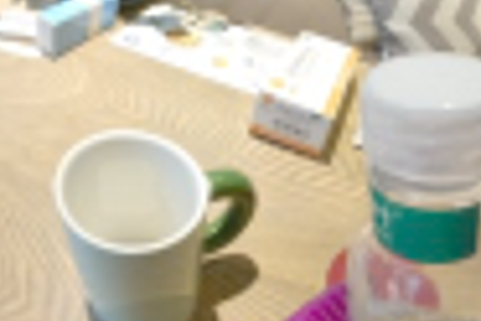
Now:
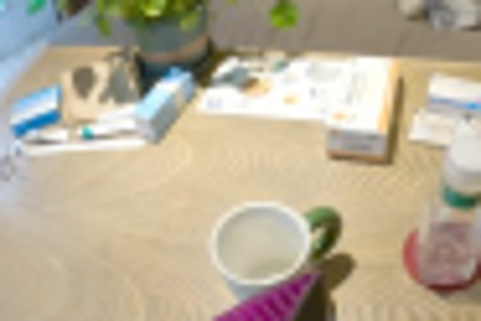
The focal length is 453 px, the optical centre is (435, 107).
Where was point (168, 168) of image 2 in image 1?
[53, 89]
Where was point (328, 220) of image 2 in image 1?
[238, 190]
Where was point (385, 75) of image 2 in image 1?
[341, 58]
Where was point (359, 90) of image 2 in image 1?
[307, 63]
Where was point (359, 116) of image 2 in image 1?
[301, 90]
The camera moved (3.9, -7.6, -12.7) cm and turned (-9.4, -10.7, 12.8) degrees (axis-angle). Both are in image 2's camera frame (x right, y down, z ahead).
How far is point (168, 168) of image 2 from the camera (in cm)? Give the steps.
Match in image 1: (53, 89)
Lens distortion: too large to triangulate
Estimated depth ≈ 50.4 cm
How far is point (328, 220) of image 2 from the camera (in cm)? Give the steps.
Match in image 1: (238, 190)
Lens distortion: too large to triangulate
Estimated depth ≈ 39.7 cm
